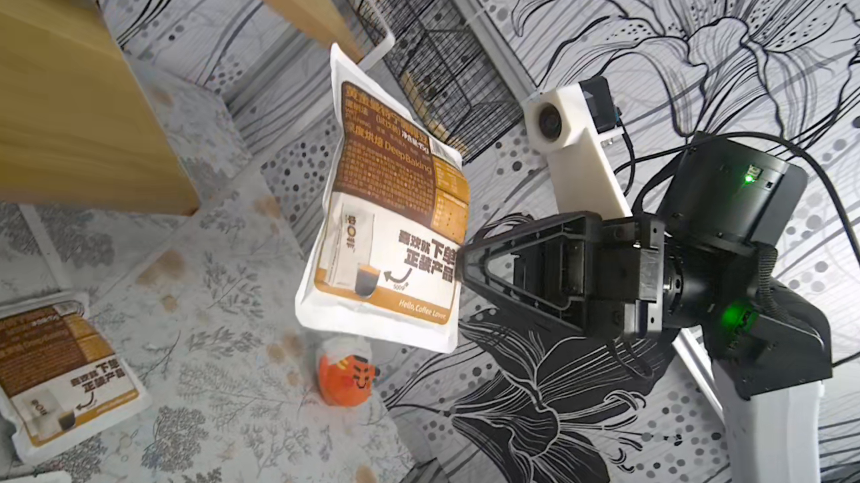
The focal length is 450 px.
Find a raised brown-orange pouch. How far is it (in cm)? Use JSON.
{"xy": [390, 212], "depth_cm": 20.1}
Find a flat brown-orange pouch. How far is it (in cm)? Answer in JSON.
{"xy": [49, 371], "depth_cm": 34.0}
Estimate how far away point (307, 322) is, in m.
0.177
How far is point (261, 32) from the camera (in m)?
0.784
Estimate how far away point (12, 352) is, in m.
0.329
